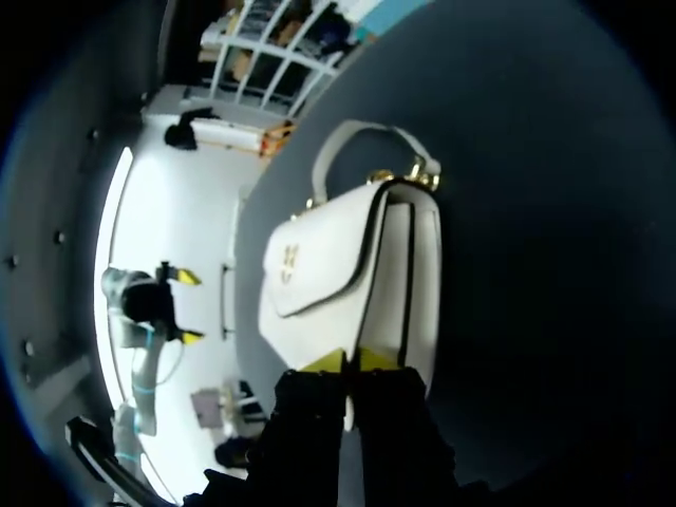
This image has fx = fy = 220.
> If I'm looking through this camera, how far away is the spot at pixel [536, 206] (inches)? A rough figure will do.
Roughly 3 in.
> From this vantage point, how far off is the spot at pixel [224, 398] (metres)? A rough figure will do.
Roughly 2.15 m.
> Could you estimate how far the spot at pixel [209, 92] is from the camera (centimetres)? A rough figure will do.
Roughly 215 cm.
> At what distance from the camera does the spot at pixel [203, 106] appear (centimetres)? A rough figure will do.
Roughly 218 cm.
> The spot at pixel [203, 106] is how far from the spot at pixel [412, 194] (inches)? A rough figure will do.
Roughly 148 in.
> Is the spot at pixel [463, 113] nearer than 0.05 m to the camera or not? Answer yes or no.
No.
